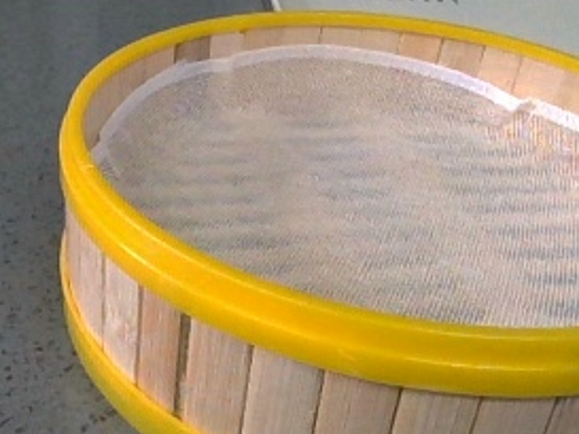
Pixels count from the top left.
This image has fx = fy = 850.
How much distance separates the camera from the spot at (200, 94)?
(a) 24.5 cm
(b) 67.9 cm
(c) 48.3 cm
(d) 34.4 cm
(d)

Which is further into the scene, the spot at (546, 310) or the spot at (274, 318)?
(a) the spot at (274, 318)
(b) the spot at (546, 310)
(b)

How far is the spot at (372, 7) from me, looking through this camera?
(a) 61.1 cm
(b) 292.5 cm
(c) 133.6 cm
(a)

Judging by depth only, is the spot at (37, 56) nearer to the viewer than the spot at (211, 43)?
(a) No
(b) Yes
(a)

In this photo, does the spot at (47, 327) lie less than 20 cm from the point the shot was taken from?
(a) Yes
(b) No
(b)

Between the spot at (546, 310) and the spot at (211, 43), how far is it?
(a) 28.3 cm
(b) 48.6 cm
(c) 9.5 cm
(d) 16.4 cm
(d)

